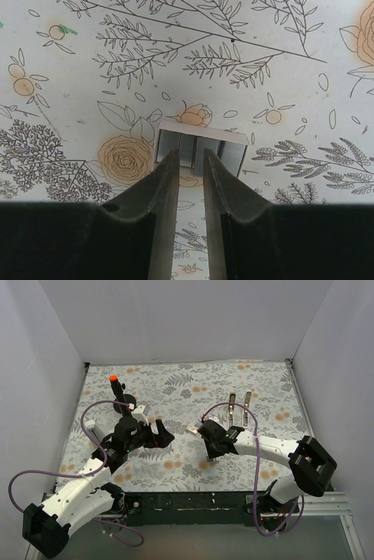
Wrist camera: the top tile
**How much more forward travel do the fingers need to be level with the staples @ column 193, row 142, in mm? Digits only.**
17

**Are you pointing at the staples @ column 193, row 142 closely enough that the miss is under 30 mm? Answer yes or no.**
yes

